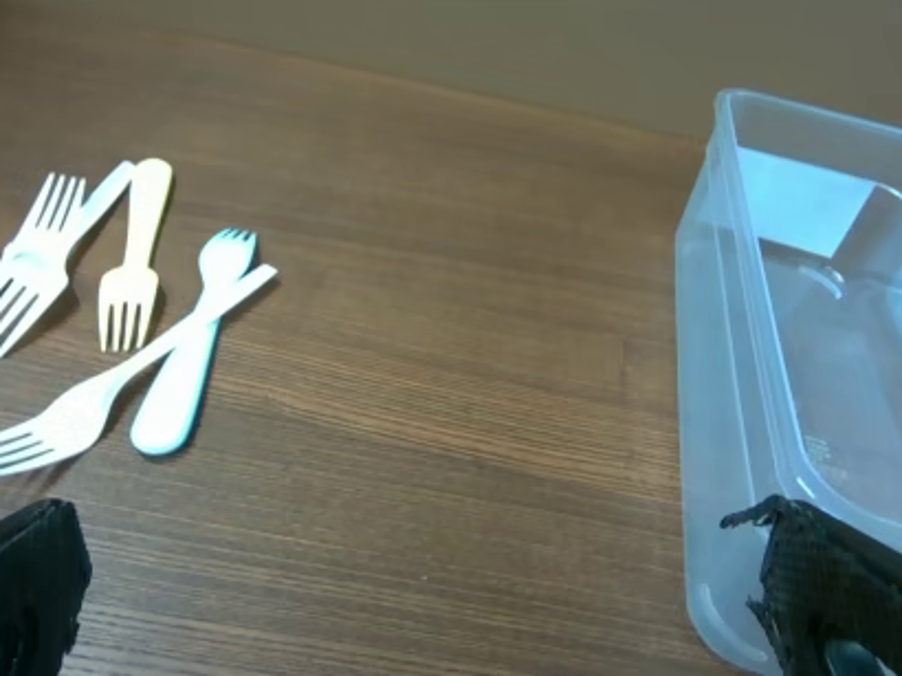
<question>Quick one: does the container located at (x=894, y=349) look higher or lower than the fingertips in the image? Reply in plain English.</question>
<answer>The container located at (x=894, y=349) is higher in the image.</answer>
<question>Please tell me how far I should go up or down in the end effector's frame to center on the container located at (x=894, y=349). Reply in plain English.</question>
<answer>You'd move 14.3 cm down.</answer>
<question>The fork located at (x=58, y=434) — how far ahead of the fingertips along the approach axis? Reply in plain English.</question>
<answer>15.3 cm.</answer>
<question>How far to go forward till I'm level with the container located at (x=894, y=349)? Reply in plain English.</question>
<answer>Approximately 28.1 cm.</answer>
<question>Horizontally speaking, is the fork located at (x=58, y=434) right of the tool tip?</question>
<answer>no</answer>
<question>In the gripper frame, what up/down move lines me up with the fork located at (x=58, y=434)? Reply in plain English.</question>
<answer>Move 10.5 cm down.</answer>
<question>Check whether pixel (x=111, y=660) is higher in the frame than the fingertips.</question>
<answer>No.</answer>
